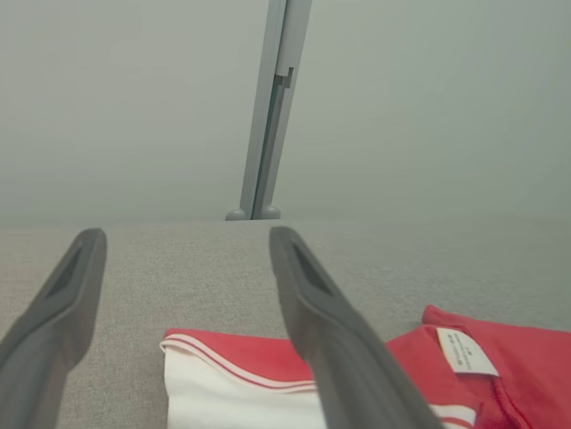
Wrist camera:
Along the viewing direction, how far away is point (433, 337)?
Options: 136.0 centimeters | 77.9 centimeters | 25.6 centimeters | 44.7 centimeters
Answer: 25.6 centimeters
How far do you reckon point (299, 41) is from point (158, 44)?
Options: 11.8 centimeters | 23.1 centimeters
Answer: 23.1 centimeters
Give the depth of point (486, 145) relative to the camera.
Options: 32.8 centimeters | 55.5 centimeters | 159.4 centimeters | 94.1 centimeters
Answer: 94.1 centimeters
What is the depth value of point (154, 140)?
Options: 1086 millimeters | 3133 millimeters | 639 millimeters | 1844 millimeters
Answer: 639 millimeters
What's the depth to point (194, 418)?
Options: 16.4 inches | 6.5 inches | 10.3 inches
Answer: 6.5 inches
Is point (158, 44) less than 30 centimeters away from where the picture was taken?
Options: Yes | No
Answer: No
